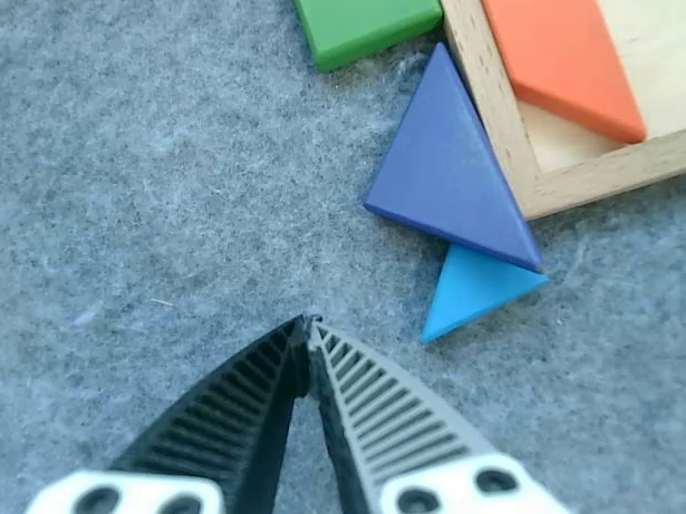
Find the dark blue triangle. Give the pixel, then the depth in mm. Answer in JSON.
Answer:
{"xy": [455, 172], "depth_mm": 120}

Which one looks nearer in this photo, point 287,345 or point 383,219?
point 287,345

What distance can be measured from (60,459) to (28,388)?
0.023 metres

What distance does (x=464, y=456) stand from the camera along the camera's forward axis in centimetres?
8.1

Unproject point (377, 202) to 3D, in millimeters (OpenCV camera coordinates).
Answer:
(9, -14, 127)

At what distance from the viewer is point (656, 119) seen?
0.412 ft

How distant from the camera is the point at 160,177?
0.147m

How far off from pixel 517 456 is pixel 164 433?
86 millimetres

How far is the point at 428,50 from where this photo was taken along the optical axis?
13.8 cm

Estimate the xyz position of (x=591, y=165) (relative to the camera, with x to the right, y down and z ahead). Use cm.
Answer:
(5.9, -2.2, 12.1)

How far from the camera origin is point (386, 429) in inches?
3.44

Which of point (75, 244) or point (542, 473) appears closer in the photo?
point (542, 473)

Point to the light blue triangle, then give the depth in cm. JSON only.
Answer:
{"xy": [472, 292], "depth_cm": 12.2}

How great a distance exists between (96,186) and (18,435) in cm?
7.6

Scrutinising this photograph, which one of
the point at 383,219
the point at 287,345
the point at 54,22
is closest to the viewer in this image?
the point at 287,345

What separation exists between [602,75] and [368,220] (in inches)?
2.61

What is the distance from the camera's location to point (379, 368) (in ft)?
0.339

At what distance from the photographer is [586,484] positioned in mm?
123

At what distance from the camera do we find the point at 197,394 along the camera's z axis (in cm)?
9.6
